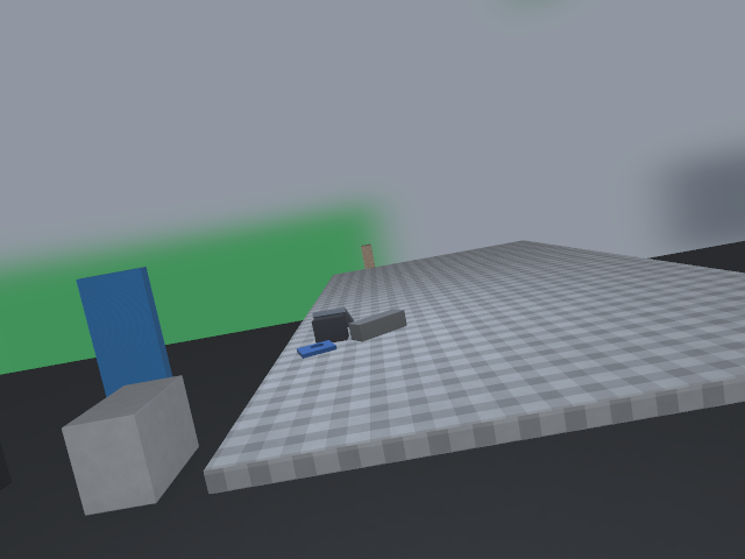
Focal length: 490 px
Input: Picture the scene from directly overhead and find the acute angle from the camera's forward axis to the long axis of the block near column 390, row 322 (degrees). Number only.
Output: 55
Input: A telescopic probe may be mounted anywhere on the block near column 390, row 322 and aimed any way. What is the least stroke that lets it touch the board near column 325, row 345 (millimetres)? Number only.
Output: 42
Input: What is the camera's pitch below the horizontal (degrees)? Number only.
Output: 7
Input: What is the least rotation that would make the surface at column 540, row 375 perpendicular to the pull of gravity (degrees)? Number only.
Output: 0
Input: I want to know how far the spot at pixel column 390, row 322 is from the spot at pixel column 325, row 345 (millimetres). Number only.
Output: 141
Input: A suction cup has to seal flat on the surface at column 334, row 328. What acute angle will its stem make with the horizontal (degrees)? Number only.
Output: 0
